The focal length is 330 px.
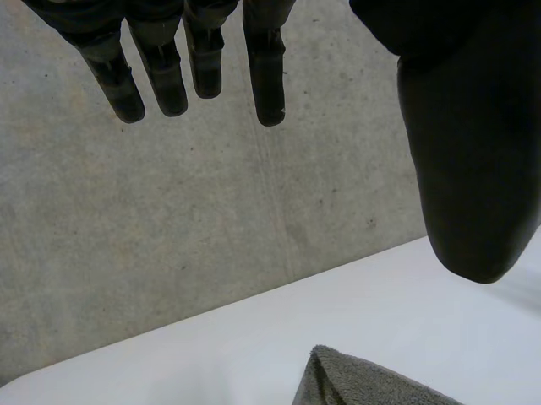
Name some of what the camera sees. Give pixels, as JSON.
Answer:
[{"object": "towel", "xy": [355, 384]}]

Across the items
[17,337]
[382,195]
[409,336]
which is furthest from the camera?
[382,195]

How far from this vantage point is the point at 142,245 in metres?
0.614

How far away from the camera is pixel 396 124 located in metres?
0.743

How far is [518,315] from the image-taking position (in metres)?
0.443

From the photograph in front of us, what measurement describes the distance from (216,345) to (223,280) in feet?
0.504

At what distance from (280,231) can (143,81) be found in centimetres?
38.3

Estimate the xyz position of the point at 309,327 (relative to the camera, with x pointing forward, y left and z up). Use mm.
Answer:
(525, -61, -195)

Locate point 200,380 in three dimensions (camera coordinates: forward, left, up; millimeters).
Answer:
(457, 98, -243)

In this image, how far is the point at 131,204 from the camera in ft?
1.972

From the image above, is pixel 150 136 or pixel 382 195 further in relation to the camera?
pixel 382 195

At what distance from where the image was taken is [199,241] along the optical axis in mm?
644

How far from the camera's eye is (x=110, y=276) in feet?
1.981

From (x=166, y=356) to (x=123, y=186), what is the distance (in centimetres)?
30.0

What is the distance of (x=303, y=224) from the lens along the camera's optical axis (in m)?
0.705

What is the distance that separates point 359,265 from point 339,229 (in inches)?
3.47

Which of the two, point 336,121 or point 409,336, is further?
point 336,121

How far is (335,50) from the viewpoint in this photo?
0.680 metres
